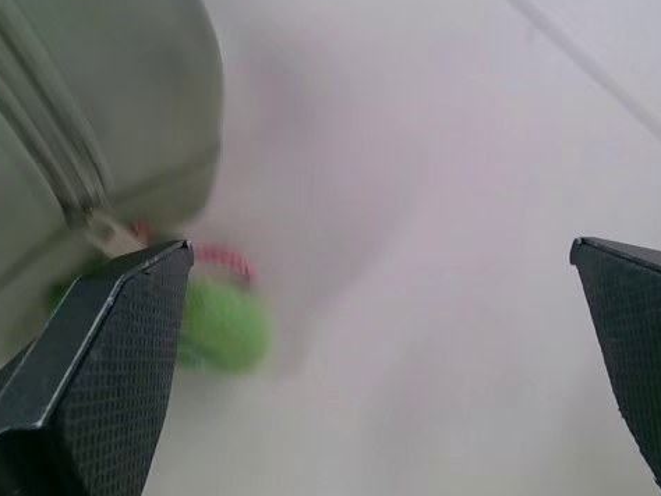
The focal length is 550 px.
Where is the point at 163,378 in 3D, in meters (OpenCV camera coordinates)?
(-0.026, 0.020, 0.087)

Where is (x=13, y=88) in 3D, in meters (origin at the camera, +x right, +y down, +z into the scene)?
(-0.057, -0.029, 0.098)

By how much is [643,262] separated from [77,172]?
10.5 cm

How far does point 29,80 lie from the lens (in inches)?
3.92

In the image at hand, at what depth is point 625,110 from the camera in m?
0.300

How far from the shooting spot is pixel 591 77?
30.4 centimetres

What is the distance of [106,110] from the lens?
0.112 metres

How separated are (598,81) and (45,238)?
295 mm

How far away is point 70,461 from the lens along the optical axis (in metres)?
0.060

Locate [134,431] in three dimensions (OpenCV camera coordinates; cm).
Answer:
(-2.6, 2.4, 7.4)

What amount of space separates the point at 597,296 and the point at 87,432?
0.081 m

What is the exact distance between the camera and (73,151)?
11.0 cm

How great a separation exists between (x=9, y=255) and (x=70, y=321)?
0.201ft

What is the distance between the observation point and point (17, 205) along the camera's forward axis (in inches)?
4.24

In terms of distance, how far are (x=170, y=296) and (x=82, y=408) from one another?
0.101 ft

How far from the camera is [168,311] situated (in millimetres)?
89

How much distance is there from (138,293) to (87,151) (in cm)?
4.9

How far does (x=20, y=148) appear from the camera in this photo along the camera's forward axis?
10.3 cm
